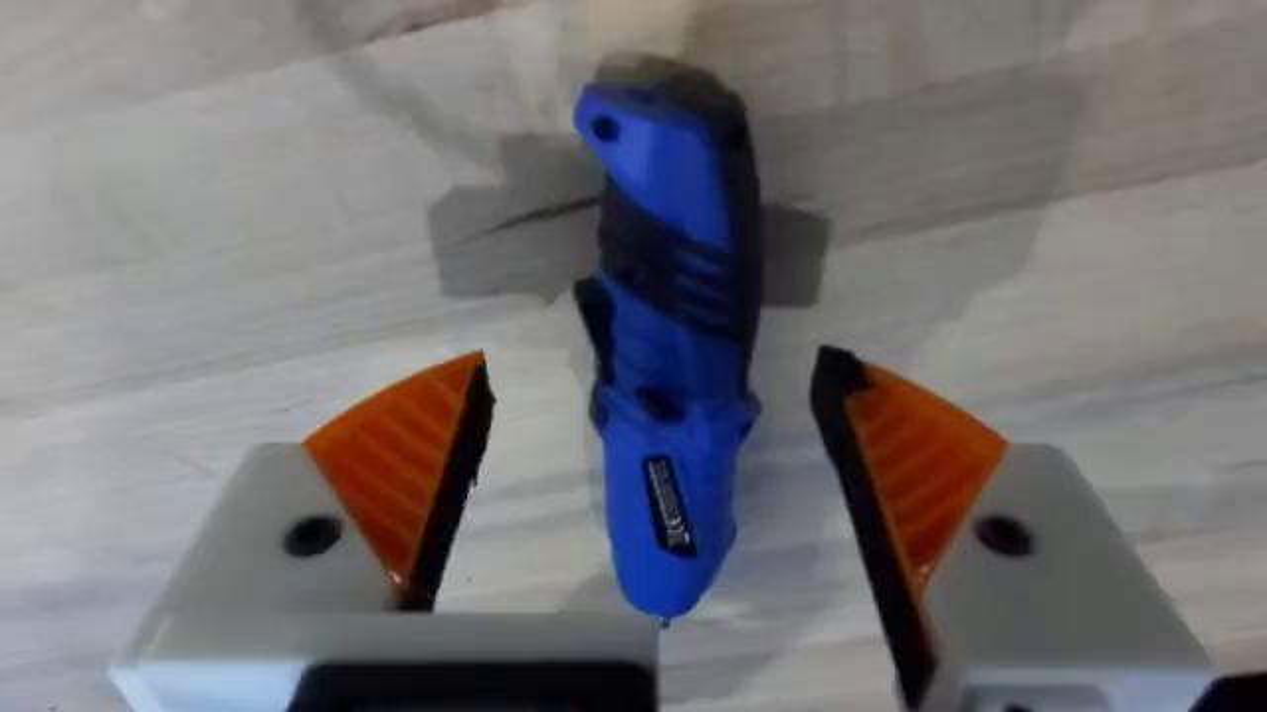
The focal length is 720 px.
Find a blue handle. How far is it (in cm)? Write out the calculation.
Pixel: (670, 297)
Opposite edges: (594, 347), (751, 347)
Size in the image = 751 - 594 = 157 px
True size ≈ 4.7 cm
Depth = focal length · true size / size in the image = 720 · 4.7 / 157 = 21.6 cm
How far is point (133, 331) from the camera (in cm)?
24.8
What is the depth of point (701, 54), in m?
0.20
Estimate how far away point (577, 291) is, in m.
0.22
